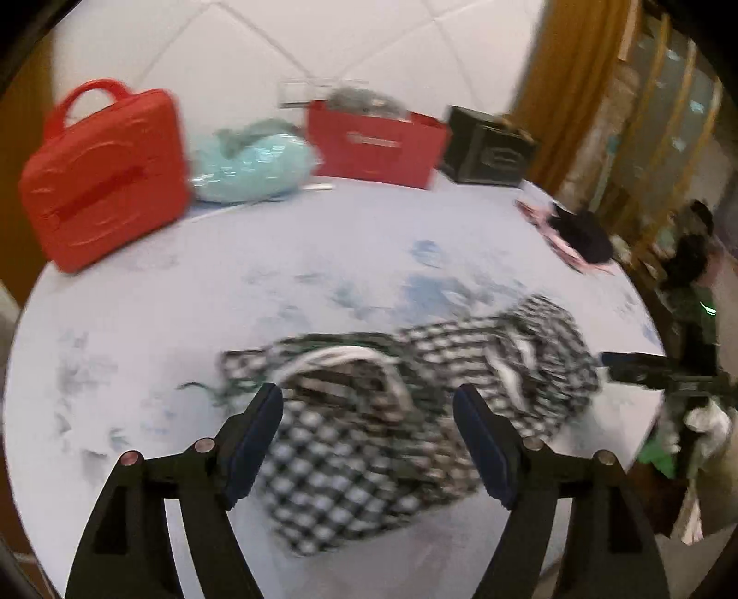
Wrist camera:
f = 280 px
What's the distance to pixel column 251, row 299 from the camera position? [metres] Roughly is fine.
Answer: Approximately 0.34 m.
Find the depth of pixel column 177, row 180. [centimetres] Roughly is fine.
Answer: I'd estimate 36 cm.
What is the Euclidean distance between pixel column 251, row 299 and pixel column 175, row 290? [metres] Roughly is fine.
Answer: It's about 0.12 m.
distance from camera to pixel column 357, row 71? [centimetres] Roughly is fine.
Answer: Around 61 cm.
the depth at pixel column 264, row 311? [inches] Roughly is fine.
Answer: 13 in from the camera.
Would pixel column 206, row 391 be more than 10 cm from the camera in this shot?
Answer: Yep.
